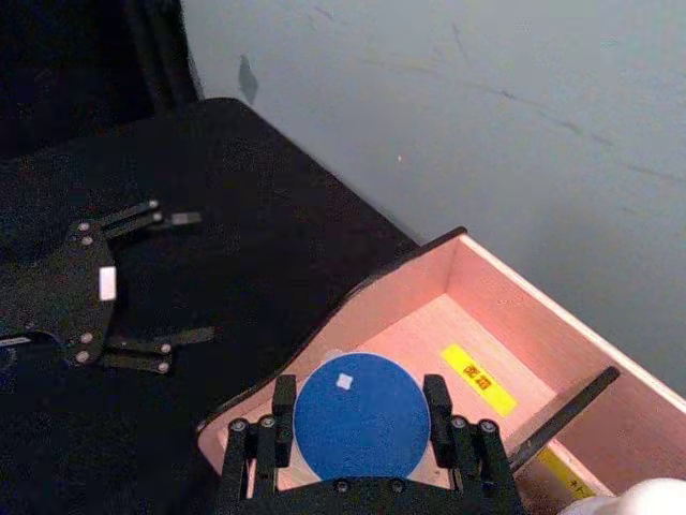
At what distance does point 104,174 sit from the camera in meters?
0.551

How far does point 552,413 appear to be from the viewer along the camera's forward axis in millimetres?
192

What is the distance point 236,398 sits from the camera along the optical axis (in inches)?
9.05

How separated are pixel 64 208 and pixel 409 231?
41.0 cm

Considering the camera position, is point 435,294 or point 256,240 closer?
point 435,294

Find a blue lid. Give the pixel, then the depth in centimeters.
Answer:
[359, 412], 15.2 centimeters

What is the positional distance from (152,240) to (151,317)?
10.7cm

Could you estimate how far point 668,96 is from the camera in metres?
0.214

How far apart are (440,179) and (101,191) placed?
414mm

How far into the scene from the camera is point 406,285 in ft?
0.841

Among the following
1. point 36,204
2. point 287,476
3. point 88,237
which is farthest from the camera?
point 36,204

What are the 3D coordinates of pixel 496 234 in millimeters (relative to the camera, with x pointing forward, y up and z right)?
(359, 20, 133)

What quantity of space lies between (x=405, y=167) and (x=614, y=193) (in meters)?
0.199

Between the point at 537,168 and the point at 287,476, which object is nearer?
the point at 287,476

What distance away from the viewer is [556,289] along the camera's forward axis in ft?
1.090

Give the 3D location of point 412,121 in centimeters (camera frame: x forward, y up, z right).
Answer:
(38.3, 12.3, 6.5)

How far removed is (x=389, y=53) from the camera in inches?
14.39

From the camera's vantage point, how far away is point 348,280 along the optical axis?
0.418 m
